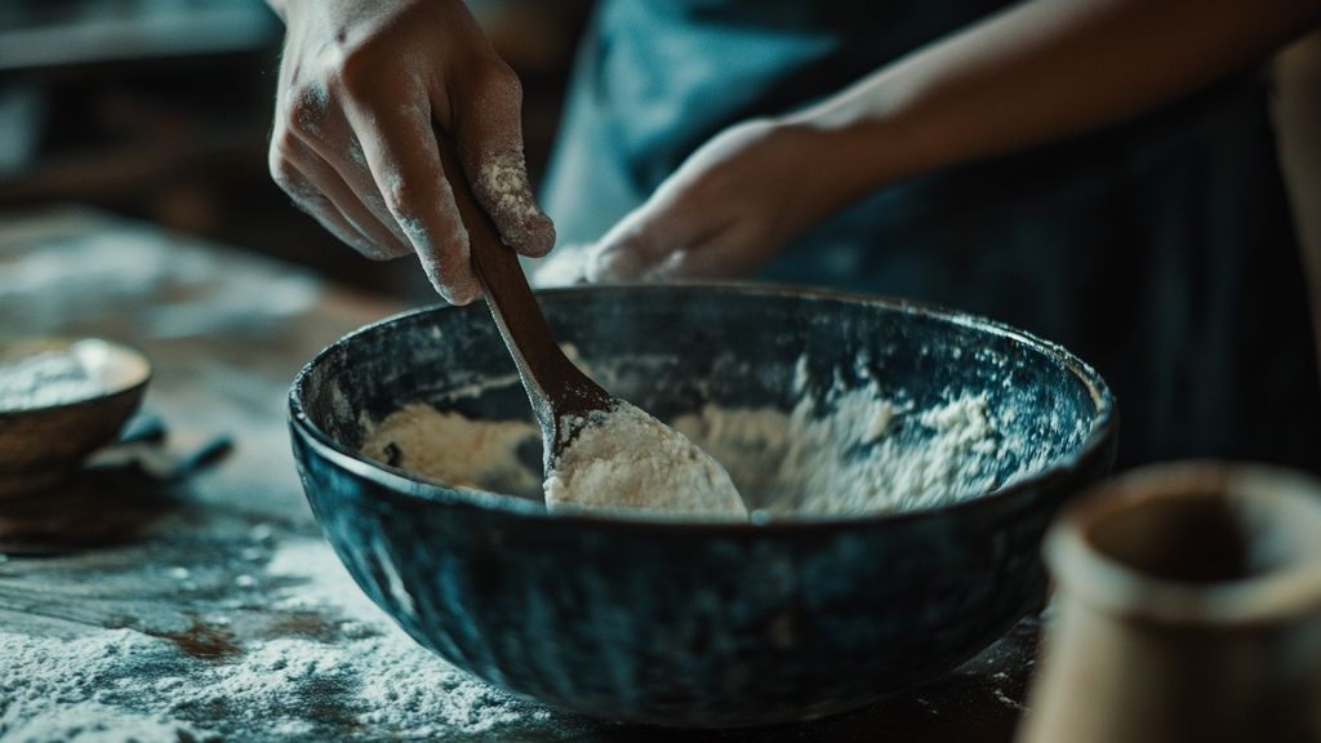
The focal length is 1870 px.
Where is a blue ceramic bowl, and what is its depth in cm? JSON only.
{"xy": [699, 577], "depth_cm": 55.4}
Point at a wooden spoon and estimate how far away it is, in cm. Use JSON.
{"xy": [526, 325], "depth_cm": 73.5}
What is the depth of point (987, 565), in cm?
57.4
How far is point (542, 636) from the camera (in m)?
0.577
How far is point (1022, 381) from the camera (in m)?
0.696
